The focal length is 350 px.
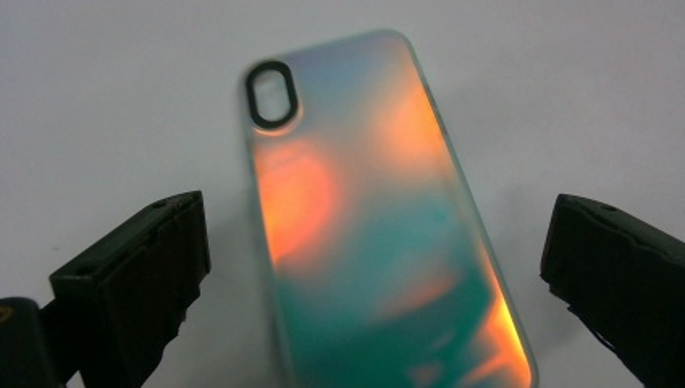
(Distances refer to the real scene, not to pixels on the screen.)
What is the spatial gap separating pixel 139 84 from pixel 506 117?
160 millimetres

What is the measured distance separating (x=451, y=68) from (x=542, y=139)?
1.85 inches

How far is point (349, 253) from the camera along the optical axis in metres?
0.127

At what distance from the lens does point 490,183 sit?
132 mm

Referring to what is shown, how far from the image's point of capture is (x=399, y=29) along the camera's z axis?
158mm

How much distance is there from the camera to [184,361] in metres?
0.118

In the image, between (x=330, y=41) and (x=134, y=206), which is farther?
(x=330, y=41)

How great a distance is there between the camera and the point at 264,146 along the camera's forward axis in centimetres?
14.3

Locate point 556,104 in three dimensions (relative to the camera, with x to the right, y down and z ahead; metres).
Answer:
(0.087, -0.036, 0.141)

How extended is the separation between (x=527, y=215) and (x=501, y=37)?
81 mm

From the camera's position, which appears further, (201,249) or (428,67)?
(428,67)

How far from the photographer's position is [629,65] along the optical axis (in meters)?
0.145

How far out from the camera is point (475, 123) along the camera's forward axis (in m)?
0.140

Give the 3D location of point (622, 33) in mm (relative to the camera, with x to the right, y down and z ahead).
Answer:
(122, -69, 150)

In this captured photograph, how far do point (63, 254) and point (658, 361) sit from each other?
178mm

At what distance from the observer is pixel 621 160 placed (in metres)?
0.131

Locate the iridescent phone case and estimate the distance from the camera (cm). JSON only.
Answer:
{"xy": [380, 235], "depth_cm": 12.8}

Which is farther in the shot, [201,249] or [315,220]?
[315,220]
